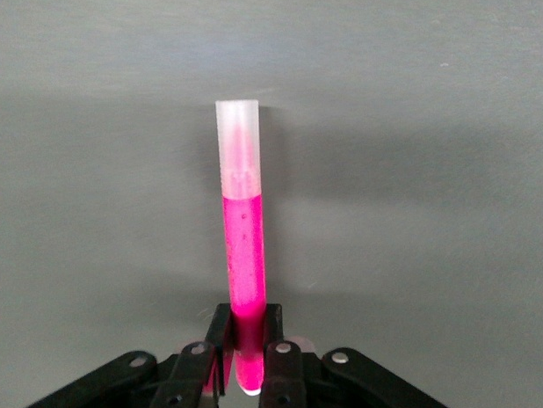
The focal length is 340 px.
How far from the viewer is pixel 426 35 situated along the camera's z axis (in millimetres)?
129

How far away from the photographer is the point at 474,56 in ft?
0.43

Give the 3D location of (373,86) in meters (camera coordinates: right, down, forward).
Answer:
(0.041, -0.047, 0.137)

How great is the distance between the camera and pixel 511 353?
177mm

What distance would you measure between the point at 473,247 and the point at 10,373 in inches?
10.76

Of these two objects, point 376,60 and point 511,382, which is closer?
point 376,60

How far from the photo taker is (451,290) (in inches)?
6.54

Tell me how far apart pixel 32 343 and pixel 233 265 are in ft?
0.49

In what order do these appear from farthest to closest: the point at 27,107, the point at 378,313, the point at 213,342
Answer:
the point at 378,313, the point at 27,107, the point at 213,342

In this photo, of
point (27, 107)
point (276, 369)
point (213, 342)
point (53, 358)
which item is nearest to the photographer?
point (276, 369)

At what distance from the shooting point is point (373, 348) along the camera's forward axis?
18.1 cm

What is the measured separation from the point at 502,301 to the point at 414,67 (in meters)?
0.12

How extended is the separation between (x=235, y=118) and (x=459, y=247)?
11.9 centimetres

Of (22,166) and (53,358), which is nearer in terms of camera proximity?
(22,166)

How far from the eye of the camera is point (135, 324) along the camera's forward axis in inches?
7.36

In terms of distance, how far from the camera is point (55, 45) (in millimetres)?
139

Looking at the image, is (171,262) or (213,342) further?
(171,262)

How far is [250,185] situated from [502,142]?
106mm

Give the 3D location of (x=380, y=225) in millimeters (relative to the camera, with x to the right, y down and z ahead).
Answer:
(50, 10, 157)

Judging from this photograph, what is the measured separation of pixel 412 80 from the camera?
0.443 ft

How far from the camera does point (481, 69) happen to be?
13.2cm

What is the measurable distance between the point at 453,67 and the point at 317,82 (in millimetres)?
53

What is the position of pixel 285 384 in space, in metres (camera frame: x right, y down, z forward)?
(0.004, 0.049, 0.091)
